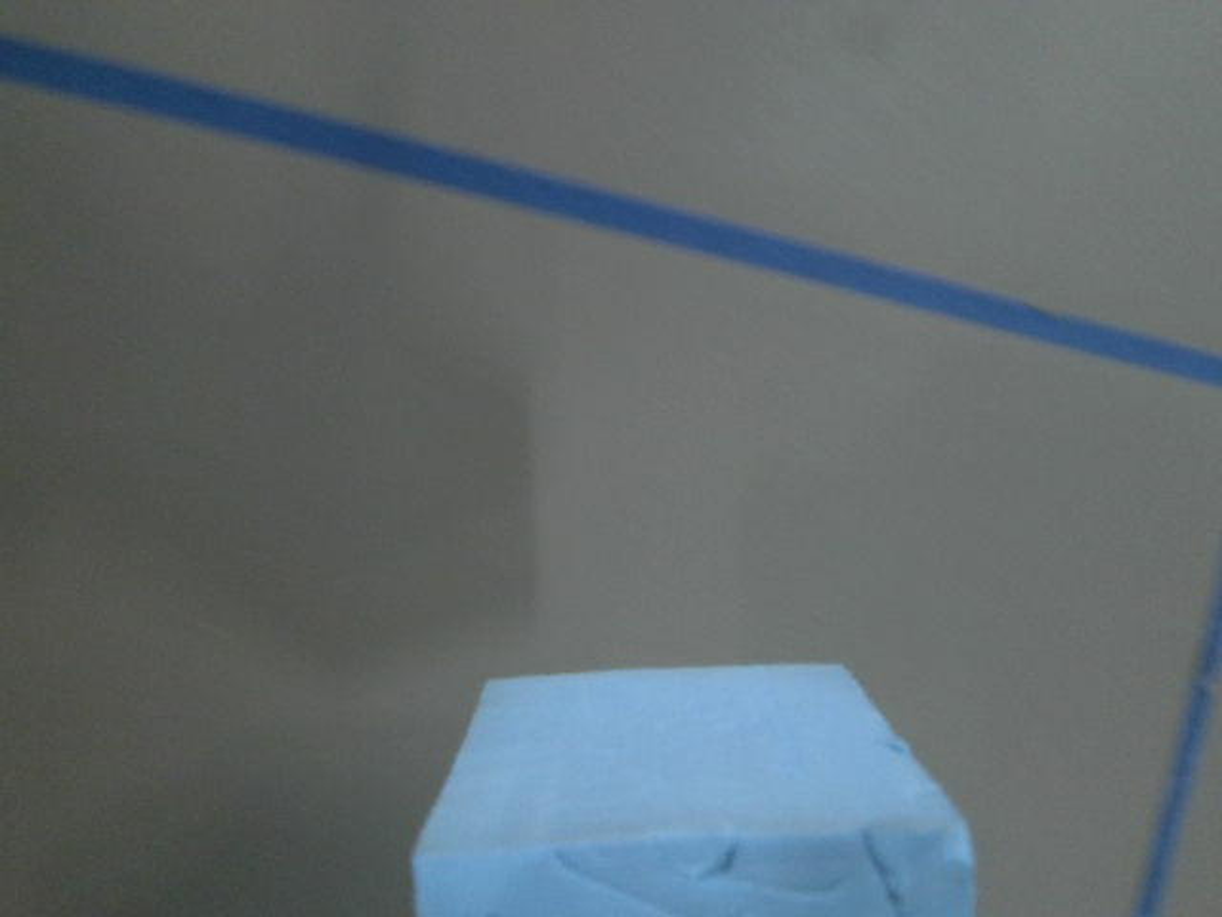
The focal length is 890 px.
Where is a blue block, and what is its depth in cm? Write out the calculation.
Location: (736, 791)
Opposite edges: (442, 790), (942, 790)
Size in pixels = 942 - 442 = 500 px
True size ≈ 6.5 cm
Distance from the camera = focal length × true size / size in pixels = 890 × 6.5 / 500 = 11.6 cm
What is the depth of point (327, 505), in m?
0.204
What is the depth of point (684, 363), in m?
0.228
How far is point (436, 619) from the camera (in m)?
0.214
